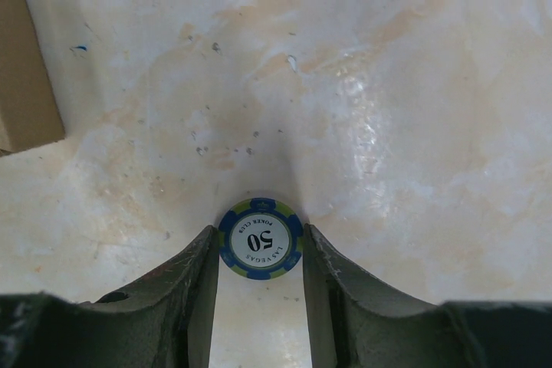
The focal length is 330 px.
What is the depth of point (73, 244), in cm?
15.3
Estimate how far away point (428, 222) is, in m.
0.150
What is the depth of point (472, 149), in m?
0.141
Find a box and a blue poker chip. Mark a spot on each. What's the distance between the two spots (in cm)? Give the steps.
Box: at (4, 120), depth ≈ 10.7 cm
Blue poker chip: at (261, 226), depth ≈ 14.6 cm
Offset across the image ≈ 9.1 cm
Depth offset = 14.6 − 10.7 = 3.9 cm
Distance = √(offset across the image² + depth offset²) = √(9.1² + 3.9²) = 9.9 cm
